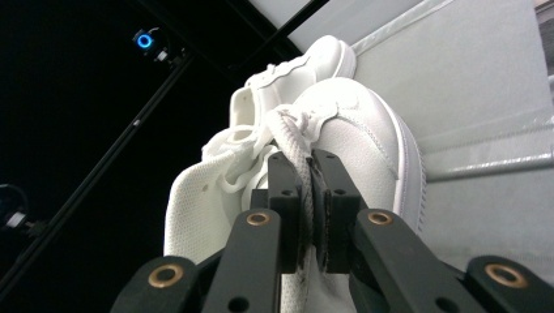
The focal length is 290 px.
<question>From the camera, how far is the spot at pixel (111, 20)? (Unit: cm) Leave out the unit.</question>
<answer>122.9</answer>
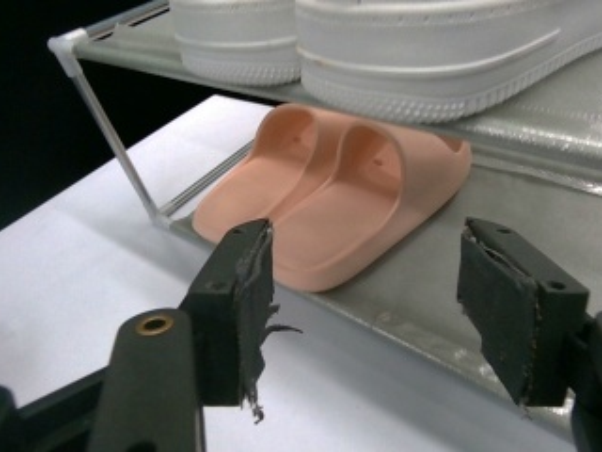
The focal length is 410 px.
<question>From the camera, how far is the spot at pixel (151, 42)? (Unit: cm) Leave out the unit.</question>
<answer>29.6</answer>
